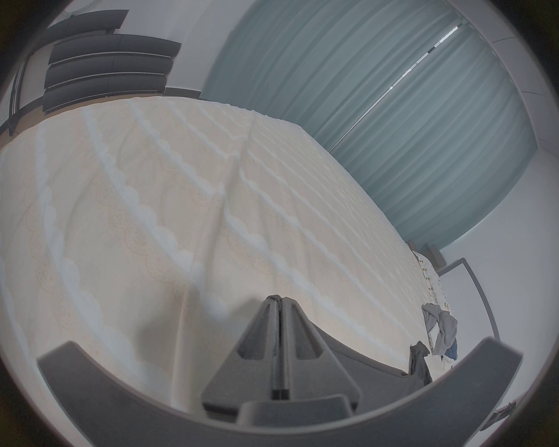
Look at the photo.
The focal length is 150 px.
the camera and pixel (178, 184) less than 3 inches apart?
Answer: nope
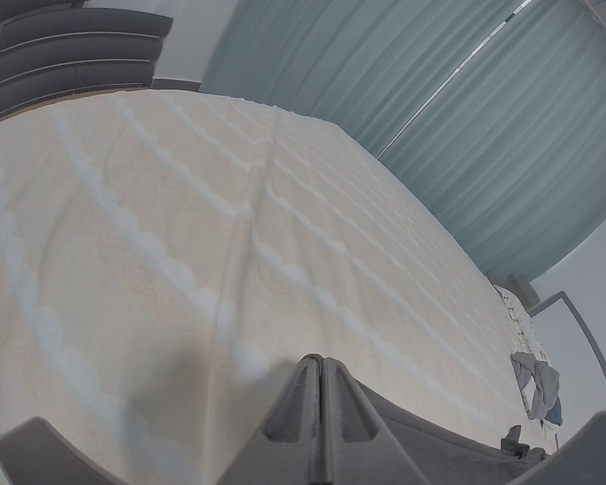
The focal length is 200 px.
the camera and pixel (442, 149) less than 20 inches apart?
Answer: nope
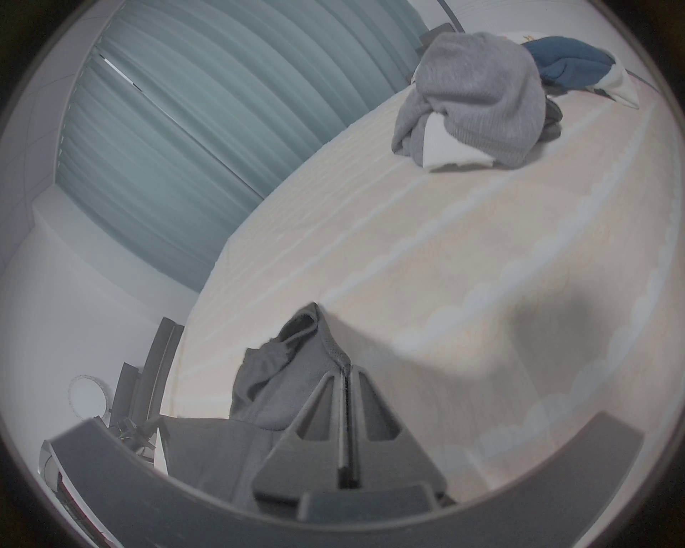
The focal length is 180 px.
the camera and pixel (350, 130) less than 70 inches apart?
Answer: yep
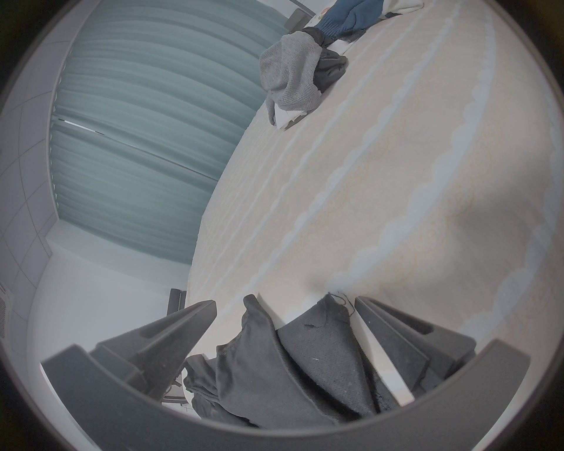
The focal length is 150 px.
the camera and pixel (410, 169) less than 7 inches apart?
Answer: yep
